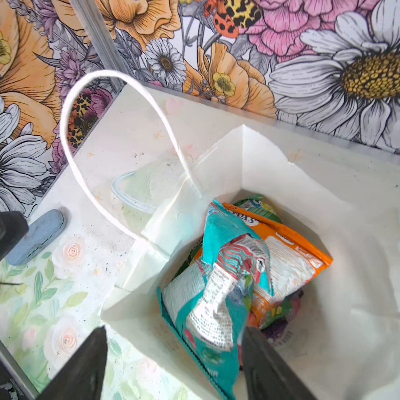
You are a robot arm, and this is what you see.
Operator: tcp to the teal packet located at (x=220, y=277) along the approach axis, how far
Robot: 0.076 meters
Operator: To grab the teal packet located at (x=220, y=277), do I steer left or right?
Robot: right
